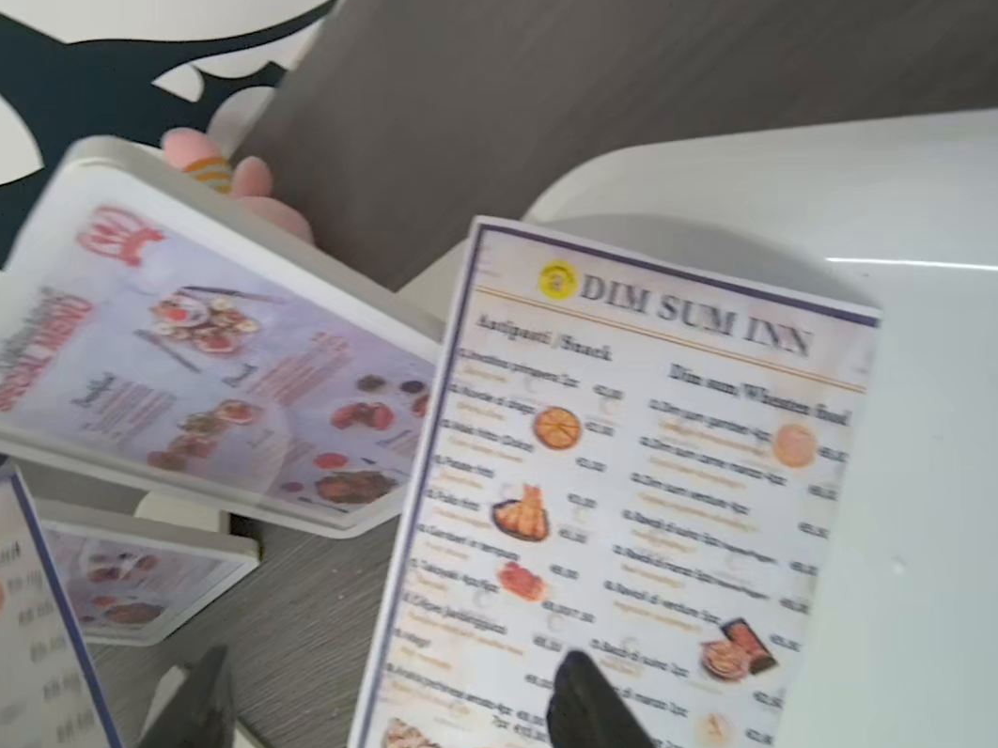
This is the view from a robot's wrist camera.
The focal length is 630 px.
Q1. Is the target, the DIM SUM INN menu at x=619, y=511, left or right of where the fingers are?
A1. right

Q2. Current distance from fingertips to the menu holder at x=175, y=350?
A2. ~0.154 meters

Q3. how far do the fingers have to go forward to get to the DIM SUM INN menu at x=619, y=511
A3. ~0.106 meters

